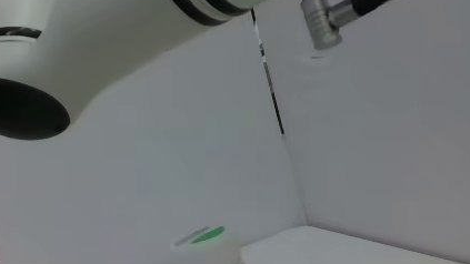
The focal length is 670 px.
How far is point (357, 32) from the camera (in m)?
0.727
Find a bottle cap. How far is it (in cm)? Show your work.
Location: (207, 256)
Edge pixels: (174, 263), (240, 247)
Size in the image = sqrt((240 - 174)**2 + (263 - 247)**2) = 68 px
Physical size ~ 2.9 cm
Depth = focal length * physical size / size in the image = 670 * 2.9 / 68 = 28.6 cm
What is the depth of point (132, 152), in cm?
86.0
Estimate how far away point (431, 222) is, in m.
0.700
